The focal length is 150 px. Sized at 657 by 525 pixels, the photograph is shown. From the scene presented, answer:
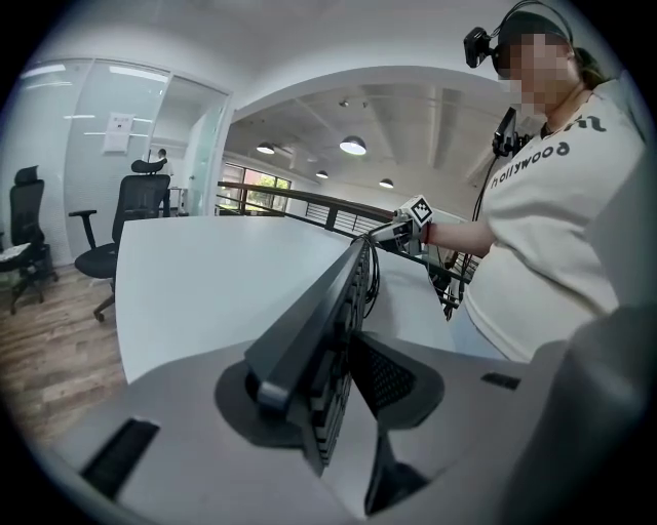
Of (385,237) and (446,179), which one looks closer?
(385,237)

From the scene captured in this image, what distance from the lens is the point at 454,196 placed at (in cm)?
480.4

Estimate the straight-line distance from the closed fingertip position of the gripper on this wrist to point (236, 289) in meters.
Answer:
0.204

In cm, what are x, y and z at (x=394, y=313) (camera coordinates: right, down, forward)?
(13.3, 10.3, 28.5)

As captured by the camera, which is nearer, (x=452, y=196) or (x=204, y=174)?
(x=204, y=174)

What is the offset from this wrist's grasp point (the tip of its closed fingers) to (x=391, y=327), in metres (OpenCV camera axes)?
(0.101, 0.059, 0.131)

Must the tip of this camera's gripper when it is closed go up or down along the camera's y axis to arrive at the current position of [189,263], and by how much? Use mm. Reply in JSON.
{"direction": "up", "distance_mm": 50}

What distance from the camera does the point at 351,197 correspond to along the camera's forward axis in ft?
20.949

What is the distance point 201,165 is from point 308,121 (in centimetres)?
337.7

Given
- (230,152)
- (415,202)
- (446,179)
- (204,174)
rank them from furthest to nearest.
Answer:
(446,179) > (230,152) > (204,174) > (415,202)

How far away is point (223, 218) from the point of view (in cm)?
70.2

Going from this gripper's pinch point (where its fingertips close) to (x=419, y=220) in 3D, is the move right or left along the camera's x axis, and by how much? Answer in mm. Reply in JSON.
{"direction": "right", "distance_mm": 243}

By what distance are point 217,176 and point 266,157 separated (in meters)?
3.756

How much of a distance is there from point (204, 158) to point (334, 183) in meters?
5.483

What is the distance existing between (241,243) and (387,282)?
1.493 feet

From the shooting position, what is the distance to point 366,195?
20.046 ft

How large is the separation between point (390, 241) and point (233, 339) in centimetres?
43.8

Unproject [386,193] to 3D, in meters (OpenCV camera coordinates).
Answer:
(2.411, -2.766, 5.803)

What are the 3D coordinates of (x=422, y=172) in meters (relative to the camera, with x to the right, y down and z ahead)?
(3.666, -3.414, 4.973)

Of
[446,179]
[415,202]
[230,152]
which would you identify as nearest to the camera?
[415,202]

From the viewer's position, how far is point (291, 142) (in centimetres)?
469.7

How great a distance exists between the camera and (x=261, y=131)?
3957 millimetres

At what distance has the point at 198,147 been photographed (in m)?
1.854

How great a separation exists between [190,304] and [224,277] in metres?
0.091

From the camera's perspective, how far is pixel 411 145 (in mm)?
3808

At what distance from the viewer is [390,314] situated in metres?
0.277

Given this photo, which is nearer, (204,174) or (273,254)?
(273,254)
